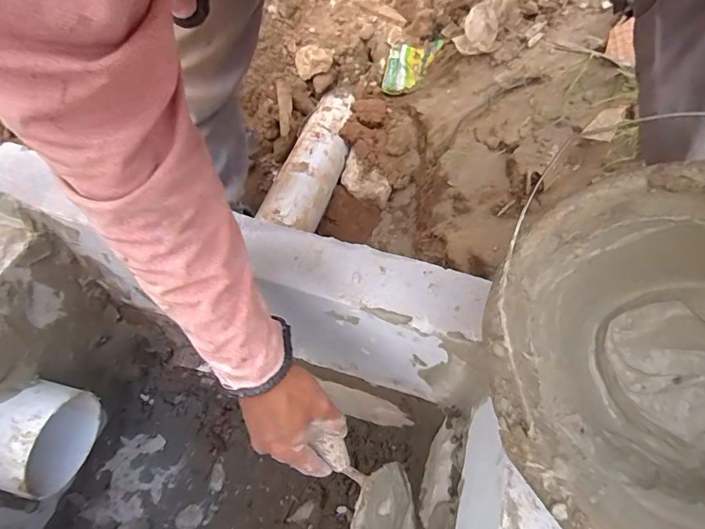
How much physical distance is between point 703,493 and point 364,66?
95.9 cm

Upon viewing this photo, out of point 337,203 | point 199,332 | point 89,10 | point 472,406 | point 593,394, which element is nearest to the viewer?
point 89,10

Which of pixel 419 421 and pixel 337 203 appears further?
pixel 337 203

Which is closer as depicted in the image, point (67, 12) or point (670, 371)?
point (67, 12)

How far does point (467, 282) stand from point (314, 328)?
174mm

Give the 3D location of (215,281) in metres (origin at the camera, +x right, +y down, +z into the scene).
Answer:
(-0.096, 0.012, 0.311)

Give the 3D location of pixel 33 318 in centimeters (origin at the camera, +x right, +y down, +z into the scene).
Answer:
(-37.1, 6.3, 51.6)

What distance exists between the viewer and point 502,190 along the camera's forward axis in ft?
2.48

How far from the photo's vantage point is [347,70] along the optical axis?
1.01m

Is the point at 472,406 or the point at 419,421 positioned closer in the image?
the point at 472,406

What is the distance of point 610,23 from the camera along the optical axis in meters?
0.72

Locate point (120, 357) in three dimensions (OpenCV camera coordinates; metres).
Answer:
(-0.365, 0.147, 0.701)

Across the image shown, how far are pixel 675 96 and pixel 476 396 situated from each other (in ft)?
1.13

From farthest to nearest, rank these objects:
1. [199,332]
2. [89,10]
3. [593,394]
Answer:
[593,394], [199,332], [89,10]

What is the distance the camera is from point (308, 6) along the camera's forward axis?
1.07 meters

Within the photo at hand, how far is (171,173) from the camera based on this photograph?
270 mm

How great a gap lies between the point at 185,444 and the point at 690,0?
877mm

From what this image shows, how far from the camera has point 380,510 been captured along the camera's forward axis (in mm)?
432

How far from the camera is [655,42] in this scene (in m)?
0.36

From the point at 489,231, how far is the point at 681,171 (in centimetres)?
49.1

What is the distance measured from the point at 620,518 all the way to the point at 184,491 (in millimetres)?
696

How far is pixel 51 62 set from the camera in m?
0.20

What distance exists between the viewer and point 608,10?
742 millimetres
